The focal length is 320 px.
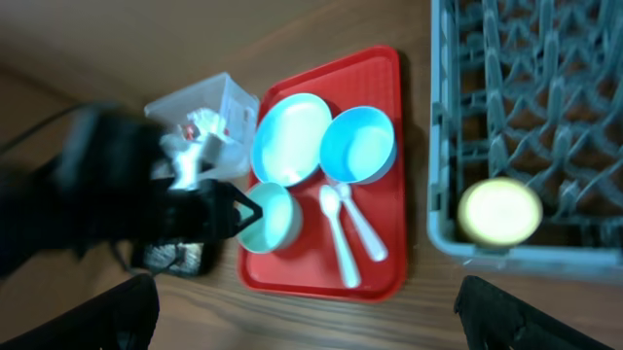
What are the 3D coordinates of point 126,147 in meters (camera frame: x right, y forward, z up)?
(-0.152, 0.262, 0.023)

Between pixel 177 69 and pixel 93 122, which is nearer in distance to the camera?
pixel 93 122

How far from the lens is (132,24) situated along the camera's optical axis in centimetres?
74.8

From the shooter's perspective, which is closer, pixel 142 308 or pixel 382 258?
pixel 142 308

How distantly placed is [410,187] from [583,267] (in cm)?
21.0

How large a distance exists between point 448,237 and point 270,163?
0.371 m

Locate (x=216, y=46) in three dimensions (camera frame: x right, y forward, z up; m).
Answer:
(-0.235, 0.806, 0.330)

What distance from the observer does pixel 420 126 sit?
461 mm

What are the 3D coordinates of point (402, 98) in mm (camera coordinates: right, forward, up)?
(148, 493, 119)

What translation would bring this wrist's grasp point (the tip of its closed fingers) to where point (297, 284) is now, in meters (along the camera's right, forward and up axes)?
(-0.017, 0.398, -0.137)

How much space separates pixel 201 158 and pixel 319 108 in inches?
10.59

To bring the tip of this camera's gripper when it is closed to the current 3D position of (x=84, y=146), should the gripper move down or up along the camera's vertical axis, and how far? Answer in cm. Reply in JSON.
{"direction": "up", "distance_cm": 5.7}

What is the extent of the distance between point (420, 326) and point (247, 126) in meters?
0.464

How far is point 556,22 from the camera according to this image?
1.238 feet

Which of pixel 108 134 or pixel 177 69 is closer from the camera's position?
pixel 108 134

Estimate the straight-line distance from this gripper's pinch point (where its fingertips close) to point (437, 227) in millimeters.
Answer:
248

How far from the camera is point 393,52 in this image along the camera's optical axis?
50.8cm

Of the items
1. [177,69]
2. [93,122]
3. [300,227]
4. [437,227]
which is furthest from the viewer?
[177,69]

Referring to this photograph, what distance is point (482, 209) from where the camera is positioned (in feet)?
0.934

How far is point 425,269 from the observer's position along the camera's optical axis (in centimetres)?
39.6

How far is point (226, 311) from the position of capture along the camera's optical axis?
56.1 cm

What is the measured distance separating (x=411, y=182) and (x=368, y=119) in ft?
0.384

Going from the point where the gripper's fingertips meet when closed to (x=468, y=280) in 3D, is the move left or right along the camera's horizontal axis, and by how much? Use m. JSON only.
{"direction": "right", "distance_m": 0.047}

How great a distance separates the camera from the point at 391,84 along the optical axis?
1.661 feet

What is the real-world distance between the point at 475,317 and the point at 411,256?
1.129ft

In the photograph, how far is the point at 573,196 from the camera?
0.295 meters

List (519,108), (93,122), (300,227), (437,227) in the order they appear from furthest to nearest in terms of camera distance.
(300,227), (519,108), (437,227), (93,122)
